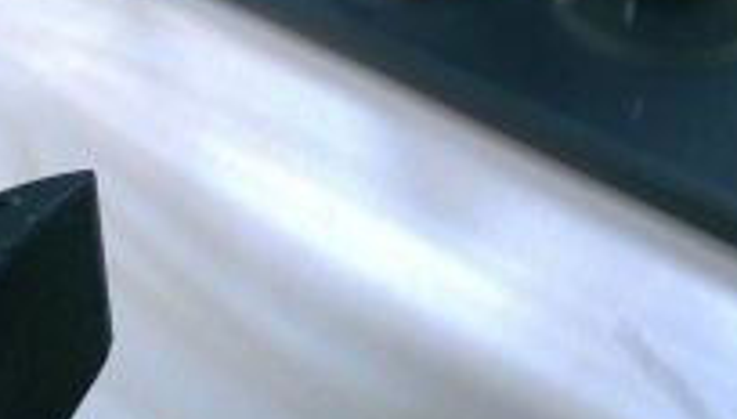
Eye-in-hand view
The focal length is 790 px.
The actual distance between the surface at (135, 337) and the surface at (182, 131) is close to 2.4 inches.
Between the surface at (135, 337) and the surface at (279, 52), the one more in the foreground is the surface at (135, 337).
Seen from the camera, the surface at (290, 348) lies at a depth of 7.2 inches.
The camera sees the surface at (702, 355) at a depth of 6.5 inches.
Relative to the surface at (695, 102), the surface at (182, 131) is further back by 1.6 inches.
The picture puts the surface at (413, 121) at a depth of 8.3 inches.
